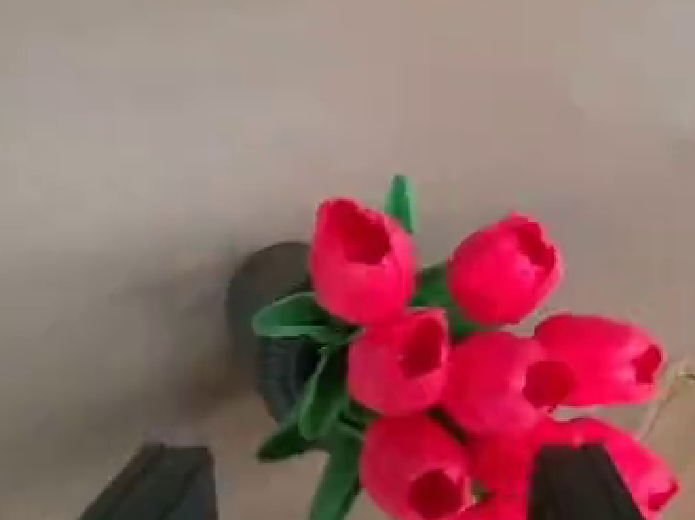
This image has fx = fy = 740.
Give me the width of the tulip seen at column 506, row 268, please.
0.04 m

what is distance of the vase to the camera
0.47 m

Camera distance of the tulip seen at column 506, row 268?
0.24 m

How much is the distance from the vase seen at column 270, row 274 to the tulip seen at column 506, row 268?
0.26 m

